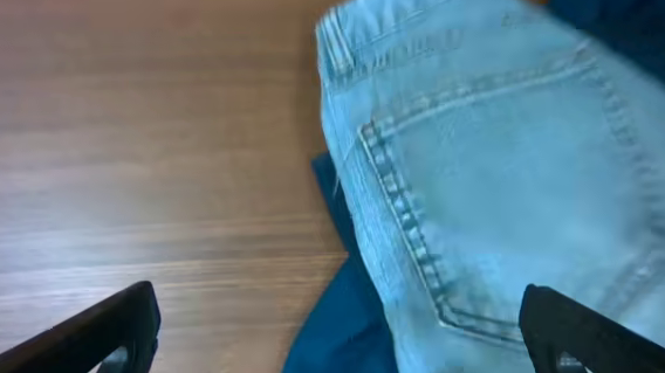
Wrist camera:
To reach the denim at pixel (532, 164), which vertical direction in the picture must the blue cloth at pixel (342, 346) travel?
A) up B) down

A

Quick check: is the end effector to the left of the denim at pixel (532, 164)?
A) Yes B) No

A

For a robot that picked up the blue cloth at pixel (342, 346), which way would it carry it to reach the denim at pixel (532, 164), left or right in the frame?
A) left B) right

B

